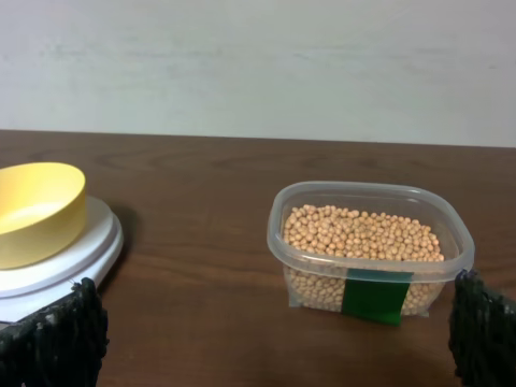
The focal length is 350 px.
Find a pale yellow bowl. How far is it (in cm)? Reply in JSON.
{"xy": [8, 218], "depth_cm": 33.5}
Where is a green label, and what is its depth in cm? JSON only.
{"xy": [373, 297], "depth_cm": 27.0}
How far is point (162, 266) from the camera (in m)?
0.356
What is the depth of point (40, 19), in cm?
54.6
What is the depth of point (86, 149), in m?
0.608
